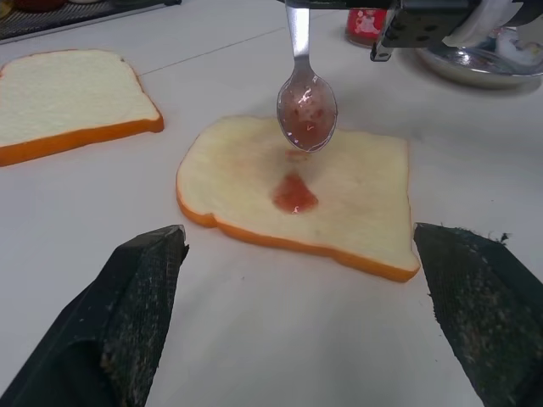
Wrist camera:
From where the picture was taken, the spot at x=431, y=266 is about 9 centimeters away.
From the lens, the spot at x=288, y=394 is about 13 centimeters away.
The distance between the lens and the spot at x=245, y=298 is 15 centimeters.
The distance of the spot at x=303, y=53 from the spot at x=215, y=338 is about 14 centimeters.
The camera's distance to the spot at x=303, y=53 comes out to 16 centimeters.
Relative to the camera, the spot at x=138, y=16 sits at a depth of 41 centimeters.
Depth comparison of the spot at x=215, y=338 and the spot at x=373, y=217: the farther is the spot at x=373, y=217.
